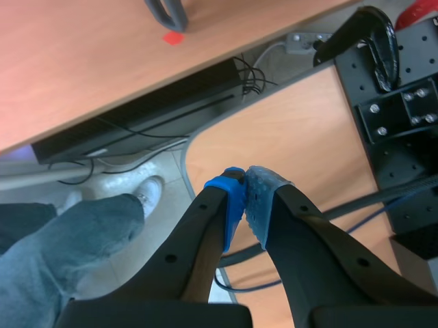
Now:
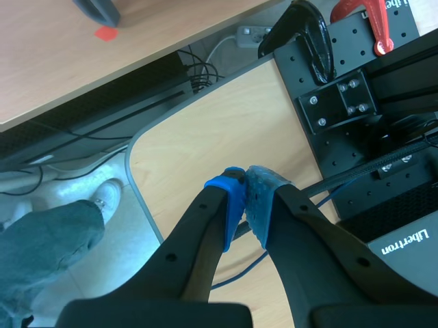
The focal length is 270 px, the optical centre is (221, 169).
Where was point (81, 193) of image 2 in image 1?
[125, 187]
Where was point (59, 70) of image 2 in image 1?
[128, 71]
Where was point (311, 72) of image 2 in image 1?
[374, 80]
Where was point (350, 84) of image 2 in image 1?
[418, 93]
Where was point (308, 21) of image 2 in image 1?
[375, 28]
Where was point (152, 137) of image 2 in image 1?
[208, 137]
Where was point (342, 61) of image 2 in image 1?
[408, 70]
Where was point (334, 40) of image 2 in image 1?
[400, 47]
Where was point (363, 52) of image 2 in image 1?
[432, 61]
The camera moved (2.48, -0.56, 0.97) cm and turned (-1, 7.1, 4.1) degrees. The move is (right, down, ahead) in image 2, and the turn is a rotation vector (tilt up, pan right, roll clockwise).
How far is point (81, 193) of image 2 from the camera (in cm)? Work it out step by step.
Match in image 1: (125, 187)
Lens distortion: small
Corrected for the turn = (125, 187) rotated by (1, -7.1, -4.1) degrees = (87, 192)
Shift in x = 87 - 81 = 6 px, too small to triangulate
Estimated depth ~ 109.3 cm
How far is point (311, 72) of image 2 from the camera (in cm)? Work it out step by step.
Match in image 1: (374, 80)
Lens distortion: small
Corrected for the turn = (374, 80) rotated by (1, -7.1, -4.1) degrees = (327, 71)
Shift in x = 327 - 311 = 16 px
Pixels from centre = 327 - 221 = 106 px
Depth = (focal length * move right - pixels from centre * move ahead) / shift = (270 * 2.48 - 106 * 0.97) / 16 = (669.6 - 102.82) / 16 = 566.78 / 16 = 35.4 cm
